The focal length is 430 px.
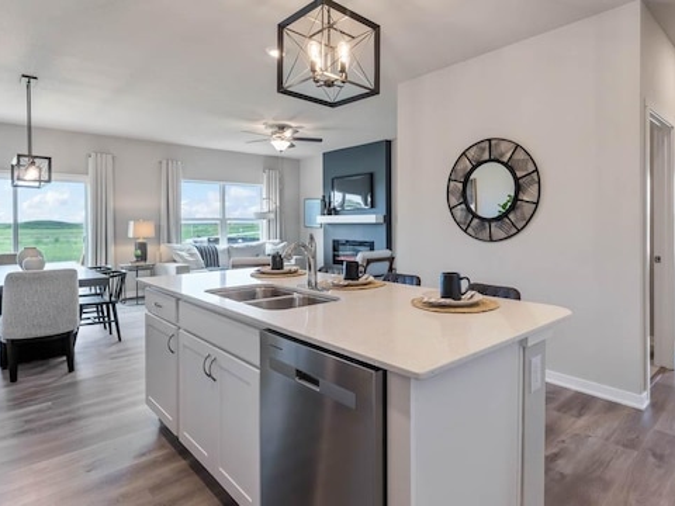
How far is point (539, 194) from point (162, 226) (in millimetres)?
6414

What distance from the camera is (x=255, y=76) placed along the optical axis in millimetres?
4214

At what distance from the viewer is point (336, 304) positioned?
1.89m

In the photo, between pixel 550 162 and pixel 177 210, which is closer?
pixel 550 162

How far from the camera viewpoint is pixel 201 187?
8.30 meters

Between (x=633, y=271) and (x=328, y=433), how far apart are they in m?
2.38

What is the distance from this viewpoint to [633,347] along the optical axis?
8.72 ft

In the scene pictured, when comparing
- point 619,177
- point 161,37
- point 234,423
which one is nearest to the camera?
point 234,423

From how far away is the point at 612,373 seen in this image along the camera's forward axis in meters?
2.77

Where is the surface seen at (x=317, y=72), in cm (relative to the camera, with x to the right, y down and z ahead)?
(-9, -86, 205)

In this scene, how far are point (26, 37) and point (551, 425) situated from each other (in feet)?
15.0

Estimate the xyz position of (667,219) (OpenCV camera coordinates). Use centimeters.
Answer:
(263, -26, 319)

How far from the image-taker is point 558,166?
9.74 feet

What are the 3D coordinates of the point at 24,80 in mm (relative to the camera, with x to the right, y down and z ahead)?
(-2981, -1655, 4405)

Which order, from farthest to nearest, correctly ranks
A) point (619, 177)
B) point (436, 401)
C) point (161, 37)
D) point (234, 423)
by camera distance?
1. point (161, 37)
2. point (619, 177)
3. point (234, 423)
4. point (436, 401)

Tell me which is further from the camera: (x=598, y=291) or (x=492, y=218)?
(x=492, y=218)

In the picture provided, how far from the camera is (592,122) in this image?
278 centimetres

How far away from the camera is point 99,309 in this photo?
17.0 feet

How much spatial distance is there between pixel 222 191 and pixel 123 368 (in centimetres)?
524

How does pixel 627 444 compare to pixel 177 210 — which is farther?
pixel 177 210

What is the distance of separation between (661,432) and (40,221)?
7709 millimetres

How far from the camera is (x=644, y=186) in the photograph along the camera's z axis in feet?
8.55

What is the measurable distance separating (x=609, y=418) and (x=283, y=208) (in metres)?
7.59
